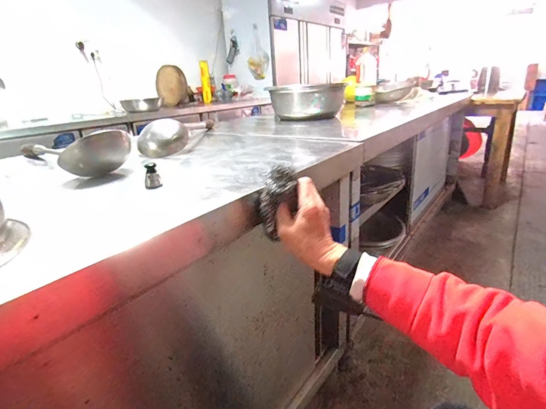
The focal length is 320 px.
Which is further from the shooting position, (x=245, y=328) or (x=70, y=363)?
(x=245, y=328)

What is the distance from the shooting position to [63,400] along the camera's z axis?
2.406 ft

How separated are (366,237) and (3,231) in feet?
4.351

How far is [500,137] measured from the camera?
2.166 m

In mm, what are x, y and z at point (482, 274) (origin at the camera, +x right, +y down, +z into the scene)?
(1020, 340, 1596)

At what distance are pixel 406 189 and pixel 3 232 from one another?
1379 mm

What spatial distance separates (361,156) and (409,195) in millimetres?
749

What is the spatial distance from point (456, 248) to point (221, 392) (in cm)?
147.7

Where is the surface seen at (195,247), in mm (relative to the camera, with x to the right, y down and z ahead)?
(-245, 136, 1024)

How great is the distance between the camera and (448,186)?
7.110ft

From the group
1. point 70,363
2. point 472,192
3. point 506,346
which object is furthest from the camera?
point 472,192

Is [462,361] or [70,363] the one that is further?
[70,363]

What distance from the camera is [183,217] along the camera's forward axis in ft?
1.326

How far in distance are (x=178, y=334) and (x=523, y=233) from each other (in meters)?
1.998

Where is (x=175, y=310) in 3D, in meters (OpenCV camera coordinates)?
(-0.293, 0.317, 0.979)

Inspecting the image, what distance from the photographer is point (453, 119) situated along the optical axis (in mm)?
2029

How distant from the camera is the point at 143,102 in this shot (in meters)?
2.422

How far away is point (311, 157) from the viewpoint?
69.8 centimetres

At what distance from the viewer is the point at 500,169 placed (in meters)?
2.384

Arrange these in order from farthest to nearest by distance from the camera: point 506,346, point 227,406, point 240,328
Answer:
point 240,328 → point 227,406 → point 506,346

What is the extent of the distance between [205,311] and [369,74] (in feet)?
4.578

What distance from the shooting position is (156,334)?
36.28 inches

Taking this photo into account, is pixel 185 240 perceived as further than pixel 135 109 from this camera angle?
No
